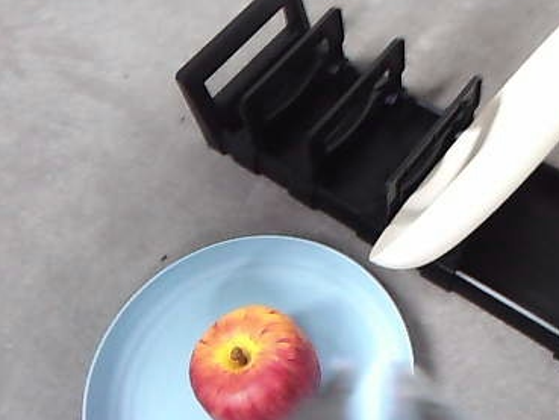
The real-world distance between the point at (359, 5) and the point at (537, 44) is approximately 0.15m.
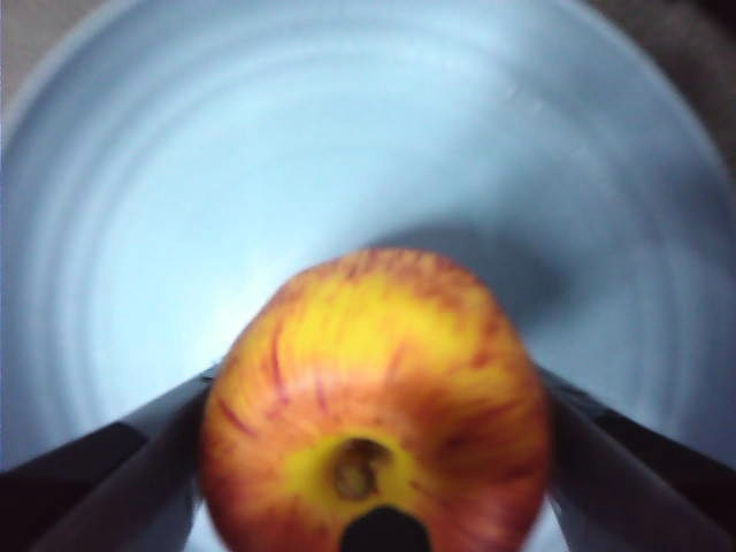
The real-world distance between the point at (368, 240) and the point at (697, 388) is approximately 0.09m.
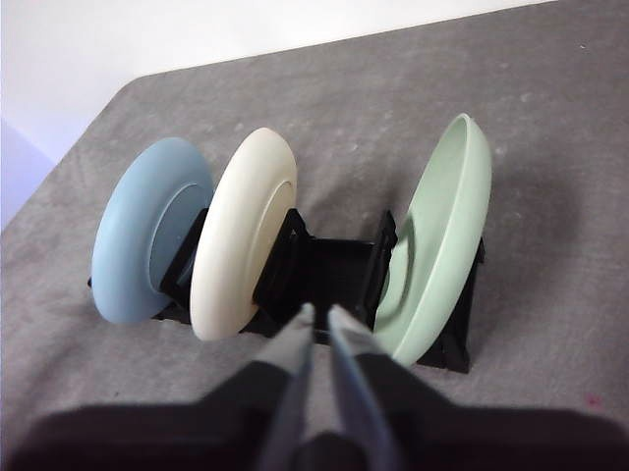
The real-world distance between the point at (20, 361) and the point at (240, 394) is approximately 0.64m.
